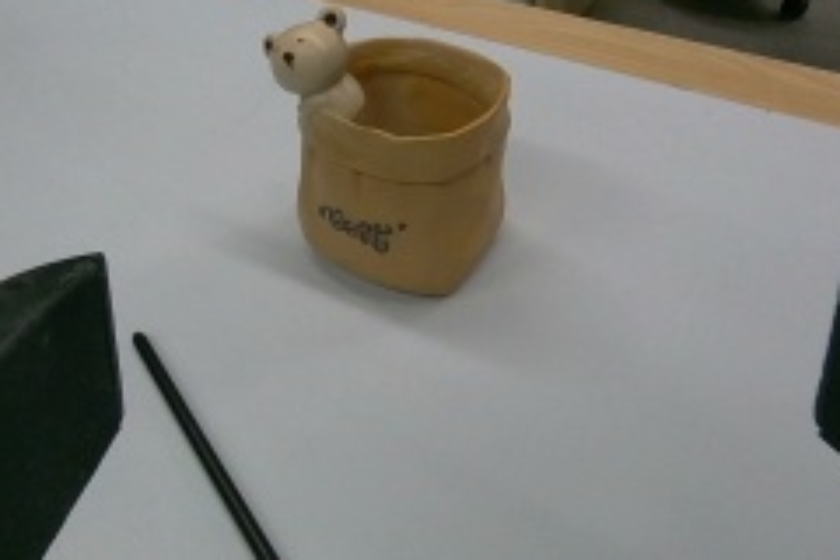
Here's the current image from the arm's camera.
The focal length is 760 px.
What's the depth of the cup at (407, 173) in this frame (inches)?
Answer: 10.2 inches
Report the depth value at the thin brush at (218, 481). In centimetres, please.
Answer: 24.1 centimetres
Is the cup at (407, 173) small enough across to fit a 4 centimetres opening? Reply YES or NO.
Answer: NO
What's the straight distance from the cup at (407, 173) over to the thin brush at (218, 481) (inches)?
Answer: 4.6 inches
